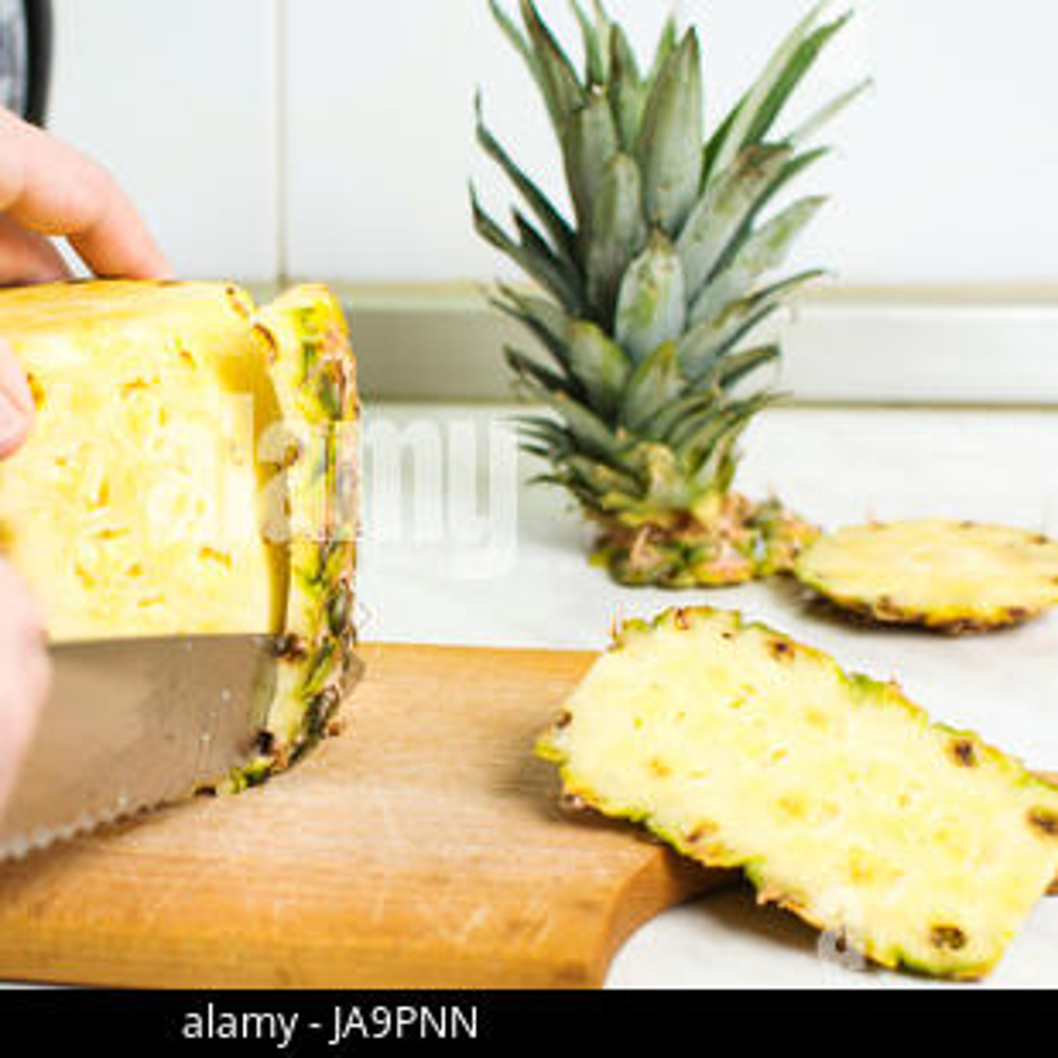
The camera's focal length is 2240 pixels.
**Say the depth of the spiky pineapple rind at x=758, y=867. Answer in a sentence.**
Relative to the camera, the spiky pineapple rind at x=758, y=867 sits at a depth of 53.3 cm.

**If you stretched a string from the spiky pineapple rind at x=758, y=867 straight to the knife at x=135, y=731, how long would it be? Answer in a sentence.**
Measured in 3D, the distance from the spiky pineapple rind at x=758, y=867 to the knife at x=135, y=731 is 15.3 cm.

